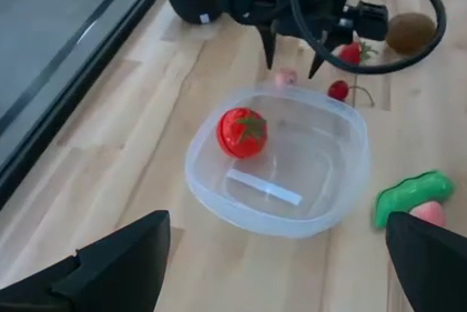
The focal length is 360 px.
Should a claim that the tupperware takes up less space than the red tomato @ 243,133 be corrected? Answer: Yes.
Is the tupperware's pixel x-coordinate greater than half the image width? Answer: Yes.
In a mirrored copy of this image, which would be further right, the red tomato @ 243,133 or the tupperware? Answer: The red tomato.
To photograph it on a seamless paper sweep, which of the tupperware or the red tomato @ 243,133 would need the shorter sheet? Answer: The red tomato.
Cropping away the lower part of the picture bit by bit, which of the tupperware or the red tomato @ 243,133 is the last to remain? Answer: The red tomato.
